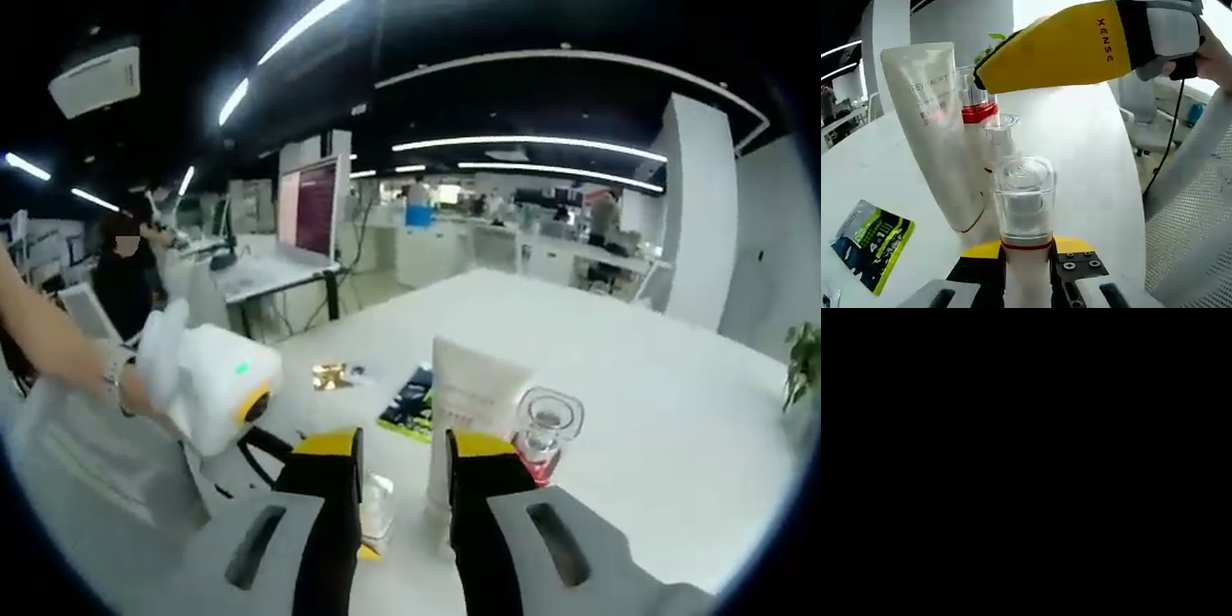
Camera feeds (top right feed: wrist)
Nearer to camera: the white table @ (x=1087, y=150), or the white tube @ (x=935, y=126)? The white tube.
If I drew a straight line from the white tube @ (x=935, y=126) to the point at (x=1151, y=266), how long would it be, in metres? 0.24 m.
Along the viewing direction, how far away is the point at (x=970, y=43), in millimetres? 2280 mm.
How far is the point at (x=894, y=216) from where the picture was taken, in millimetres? 184 mm.
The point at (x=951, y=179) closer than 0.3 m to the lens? Yes.
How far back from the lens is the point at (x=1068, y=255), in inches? 3 in.
